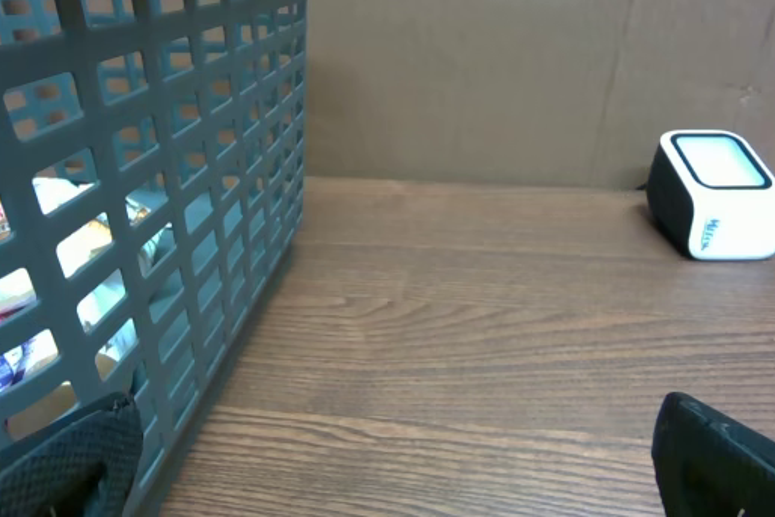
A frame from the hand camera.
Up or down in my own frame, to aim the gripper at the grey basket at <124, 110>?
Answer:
Go up.
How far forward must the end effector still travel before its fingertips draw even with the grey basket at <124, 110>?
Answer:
About 90 mm along the axis.
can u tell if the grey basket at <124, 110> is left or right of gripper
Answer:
Pretty sure it's left.
